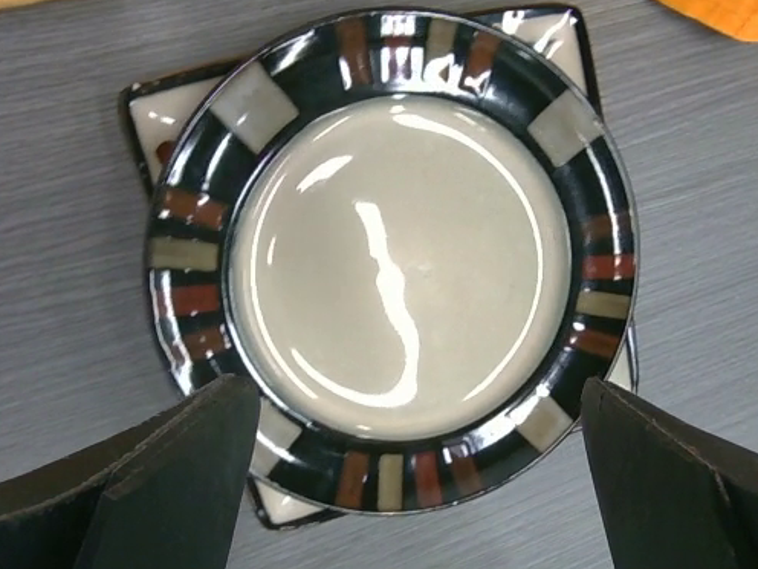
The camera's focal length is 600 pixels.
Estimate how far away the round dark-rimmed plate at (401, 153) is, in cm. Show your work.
True span: about 22.0 cm
Edges: (235, 71), (556, 445)
Span in pixels = sqrt((556 - 235)^2 + (445 - 71)^2) = 493 px
Depth = focal length * true span / span in pixels = 600 * 22.0 / 493 = 26.8 cm
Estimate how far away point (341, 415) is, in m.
0.279
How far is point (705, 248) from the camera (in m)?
0.344
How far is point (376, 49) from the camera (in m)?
0.242
